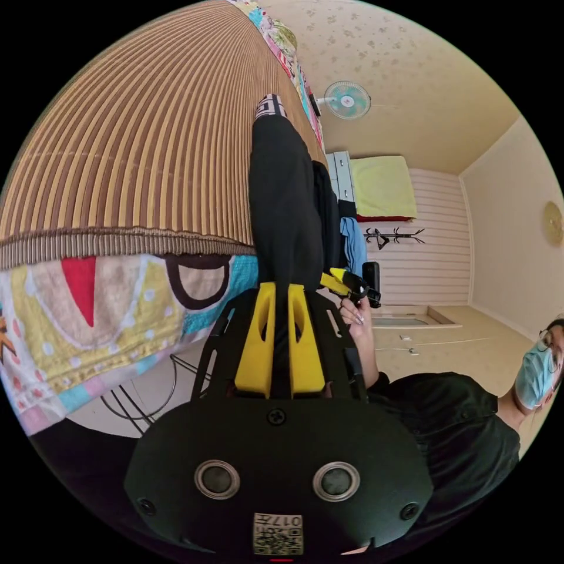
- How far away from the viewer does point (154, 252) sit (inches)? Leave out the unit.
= 3.2
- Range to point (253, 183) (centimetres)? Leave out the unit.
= 16.1
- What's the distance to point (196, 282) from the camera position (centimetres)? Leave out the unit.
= 12.1
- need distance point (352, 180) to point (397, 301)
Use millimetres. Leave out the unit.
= 1924
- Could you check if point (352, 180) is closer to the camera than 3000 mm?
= yes
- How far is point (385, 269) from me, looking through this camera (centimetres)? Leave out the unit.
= 222.2
